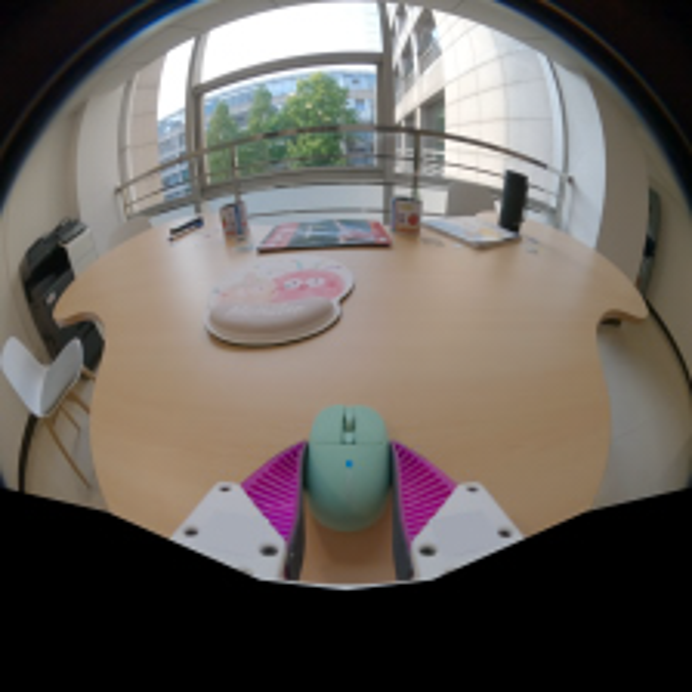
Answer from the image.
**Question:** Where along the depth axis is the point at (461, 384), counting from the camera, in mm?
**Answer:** That's 250 millimeters.

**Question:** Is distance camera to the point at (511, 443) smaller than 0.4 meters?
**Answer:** yes

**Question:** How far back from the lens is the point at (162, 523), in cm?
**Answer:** 13.7 centimeters or so.

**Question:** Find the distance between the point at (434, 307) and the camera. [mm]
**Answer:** 353 millimeters or so.

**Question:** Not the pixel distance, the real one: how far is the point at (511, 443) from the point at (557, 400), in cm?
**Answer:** It comes to 9.4 centimeters.

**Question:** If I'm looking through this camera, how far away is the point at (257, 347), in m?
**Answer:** The depth is 0.295 meters.

